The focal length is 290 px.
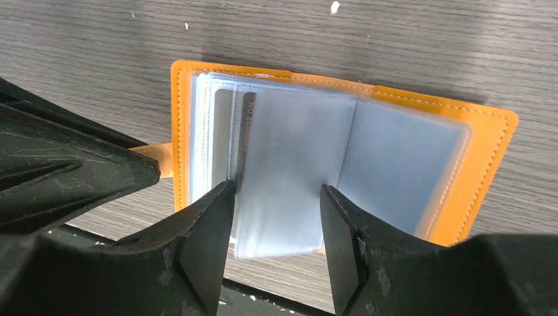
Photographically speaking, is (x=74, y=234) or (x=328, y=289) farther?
(x=74, y=234)

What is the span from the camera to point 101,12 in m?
0.17

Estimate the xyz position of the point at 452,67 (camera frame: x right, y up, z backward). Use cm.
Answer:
(7.9, 4.2, -13.0)

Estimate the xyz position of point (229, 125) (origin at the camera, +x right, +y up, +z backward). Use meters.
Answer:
(-0.025, 0.017, -0.142)

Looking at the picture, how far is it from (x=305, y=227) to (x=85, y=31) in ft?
0.59

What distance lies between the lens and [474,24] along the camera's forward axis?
122mm

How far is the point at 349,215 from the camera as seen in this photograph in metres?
0.10

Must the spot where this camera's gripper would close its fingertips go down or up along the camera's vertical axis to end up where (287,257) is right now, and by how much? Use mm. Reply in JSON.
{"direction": "down", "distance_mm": 51}

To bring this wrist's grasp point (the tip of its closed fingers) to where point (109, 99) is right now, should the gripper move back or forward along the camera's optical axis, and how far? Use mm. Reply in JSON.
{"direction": "forward", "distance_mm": 37}

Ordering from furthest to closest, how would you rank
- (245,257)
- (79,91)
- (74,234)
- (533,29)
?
(74,234) > (79,91) > (245,257) > (533,29)

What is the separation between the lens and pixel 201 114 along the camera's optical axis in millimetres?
141

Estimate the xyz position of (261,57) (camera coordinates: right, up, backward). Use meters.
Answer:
(-0.010, 0.054, -0.151)

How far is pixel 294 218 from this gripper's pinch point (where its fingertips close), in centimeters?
2.0

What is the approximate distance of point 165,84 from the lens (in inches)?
6.77

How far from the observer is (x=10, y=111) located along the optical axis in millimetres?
101

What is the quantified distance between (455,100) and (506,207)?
65mm

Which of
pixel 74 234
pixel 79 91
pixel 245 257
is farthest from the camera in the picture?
pixel 74 234

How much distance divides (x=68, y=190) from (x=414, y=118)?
0.15 meters

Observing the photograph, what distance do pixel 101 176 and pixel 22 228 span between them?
3.6 cm

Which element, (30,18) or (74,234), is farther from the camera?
(74,234)

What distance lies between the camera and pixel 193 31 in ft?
0.51

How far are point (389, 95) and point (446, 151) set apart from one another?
3.9cm

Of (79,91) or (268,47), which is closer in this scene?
(268,47)

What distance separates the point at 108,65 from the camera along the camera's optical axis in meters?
0.18

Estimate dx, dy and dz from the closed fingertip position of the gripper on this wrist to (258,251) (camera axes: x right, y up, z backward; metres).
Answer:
(-0.009, -0.036, -0.013)

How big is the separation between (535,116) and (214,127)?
0.492 ft

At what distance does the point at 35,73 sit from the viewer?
196mm
